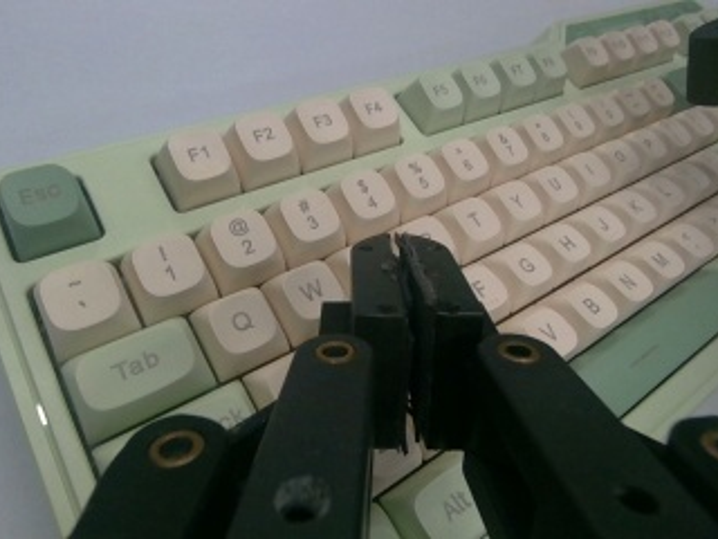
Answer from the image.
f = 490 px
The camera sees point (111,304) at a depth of 10.1 centimetres.
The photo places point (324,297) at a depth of 11.8 centimetres.
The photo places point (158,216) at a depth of 12.2 centimetres.
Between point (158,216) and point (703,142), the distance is 21.3 centimetres.
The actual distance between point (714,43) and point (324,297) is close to 14.1 centimetres.
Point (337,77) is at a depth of 21.6 centimetres.
